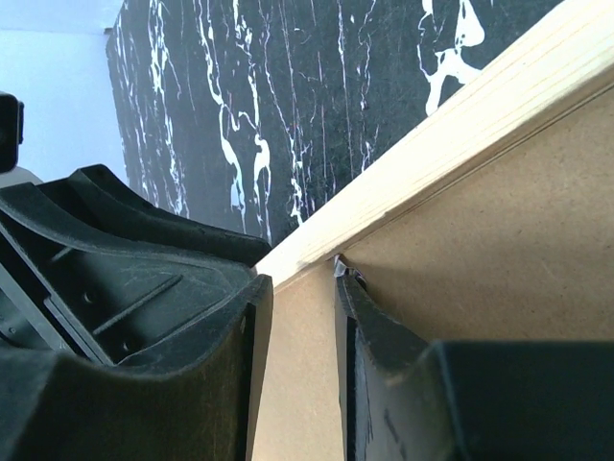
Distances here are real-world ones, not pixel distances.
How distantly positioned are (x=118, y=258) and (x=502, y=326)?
16.3 centimetres

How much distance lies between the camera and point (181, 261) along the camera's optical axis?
191 millimetres

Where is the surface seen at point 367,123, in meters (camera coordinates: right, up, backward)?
(0.021, 0.037, -0.144)

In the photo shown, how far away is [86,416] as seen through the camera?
42 millimetres

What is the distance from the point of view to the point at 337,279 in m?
0.143

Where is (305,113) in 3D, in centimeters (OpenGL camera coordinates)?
(0.0, 4.9, -17.7)

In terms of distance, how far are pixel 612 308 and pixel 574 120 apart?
3.8 centimetres

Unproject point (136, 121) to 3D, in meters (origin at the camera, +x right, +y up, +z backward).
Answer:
(-0.191, 0.122, -0.474)

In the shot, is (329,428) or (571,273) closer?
(571,273)

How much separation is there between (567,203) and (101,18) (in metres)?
0.569

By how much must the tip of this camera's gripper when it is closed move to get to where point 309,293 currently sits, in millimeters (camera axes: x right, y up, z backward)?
(3, -8, -29)

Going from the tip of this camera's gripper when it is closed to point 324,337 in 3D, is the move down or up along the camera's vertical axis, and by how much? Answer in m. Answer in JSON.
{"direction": "down", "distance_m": 0.026}

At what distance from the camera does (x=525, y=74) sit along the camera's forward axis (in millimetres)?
78

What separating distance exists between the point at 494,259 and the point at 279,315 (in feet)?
0.410

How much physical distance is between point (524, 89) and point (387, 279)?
0.075 m

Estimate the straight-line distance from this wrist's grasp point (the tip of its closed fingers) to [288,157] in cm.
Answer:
7.1

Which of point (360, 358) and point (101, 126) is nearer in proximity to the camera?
point (360, 358)

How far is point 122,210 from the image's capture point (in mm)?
231

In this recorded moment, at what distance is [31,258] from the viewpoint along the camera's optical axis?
0.186 meters

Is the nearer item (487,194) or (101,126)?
(487,194)

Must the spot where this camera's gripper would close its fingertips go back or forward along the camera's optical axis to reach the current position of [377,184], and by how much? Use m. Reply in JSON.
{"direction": "back", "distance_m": 0.032}

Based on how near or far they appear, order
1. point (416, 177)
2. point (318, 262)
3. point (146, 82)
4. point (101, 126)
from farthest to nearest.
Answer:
point (101, 126), point (146, 82), point (318, 262), point (416, 177)

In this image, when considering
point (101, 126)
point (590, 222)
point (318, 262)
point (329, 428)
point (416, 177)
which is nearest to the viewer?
point (590, 222)

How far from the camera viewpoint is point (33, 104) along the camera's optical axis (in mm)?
552

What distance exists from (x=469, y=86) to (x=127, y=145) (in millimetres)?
546

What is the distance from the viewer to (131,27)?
1.388 feet

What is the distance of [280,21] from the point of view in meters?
0.183
